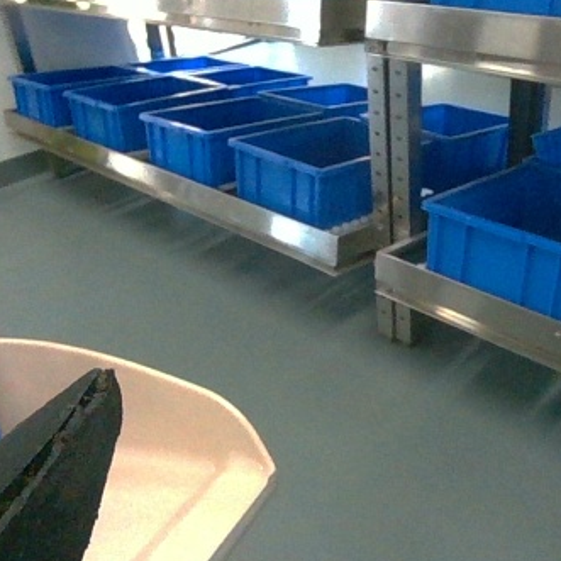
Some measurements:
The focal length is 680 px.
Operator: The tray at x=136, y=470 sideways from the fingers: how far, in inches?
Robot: 4 in to the left
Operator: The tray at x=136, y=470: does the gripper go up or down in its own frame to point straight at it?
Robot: down
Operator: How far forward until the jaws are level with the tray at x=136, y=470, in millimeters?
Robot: 116 mm
